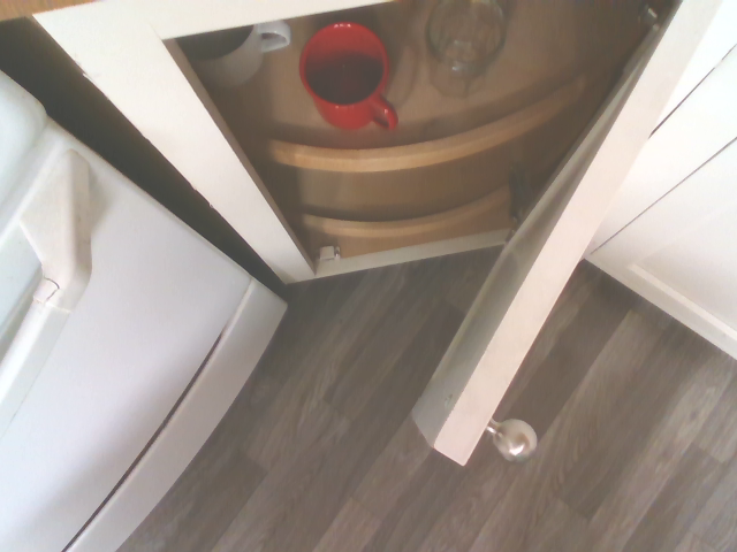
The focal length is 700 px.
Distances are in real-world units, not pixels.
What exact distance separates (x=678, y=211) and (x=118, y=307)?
590 mm

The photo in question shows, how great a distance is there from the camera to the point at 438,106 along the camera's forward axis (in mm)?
753

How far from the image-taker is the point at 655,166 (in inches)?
28.49

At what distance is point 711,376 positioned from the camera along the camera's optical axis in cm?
109.7

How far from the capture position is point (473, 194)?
103.8 cm

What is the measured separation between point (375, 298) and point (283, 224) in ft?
1.285

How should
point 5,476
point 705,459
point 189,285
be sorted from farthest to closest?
point 705,459, point 189,285, point 5,476

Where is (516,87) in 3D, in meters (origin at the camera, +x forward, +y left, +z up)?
(0.751, -0.157, 0.196)

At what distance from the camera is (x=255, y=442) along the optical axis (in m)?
1.114

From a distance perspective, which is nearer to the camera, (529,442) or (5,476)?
(5,476)

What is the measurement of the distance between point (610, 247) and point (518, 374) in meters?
0.257

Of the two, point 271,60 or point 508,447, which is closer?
point 271,60

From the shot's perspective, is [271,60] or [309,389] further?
[309,389]

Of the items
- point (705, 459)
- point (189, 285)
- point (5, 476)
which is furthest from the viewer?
point (705, 459)

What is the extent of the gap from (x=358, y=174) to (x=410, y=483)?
0.486 metres

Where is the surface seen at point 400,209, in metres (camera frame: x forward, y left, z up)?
(1.039, -0.045, 0.091)

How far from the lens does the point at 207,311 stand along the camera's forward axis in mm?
793

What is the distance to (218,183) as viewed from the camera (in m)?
0.620

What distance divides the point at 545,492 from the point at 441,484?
0.158 metres

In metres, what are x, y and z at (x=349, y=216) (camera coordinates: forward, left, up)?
(1.045, 0.031, 0.081)

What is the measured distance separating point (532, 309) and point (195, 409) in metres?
0.649

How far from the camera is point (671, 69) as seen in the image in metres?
0.371

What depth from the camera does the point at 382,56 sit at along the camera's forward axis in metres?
0.696
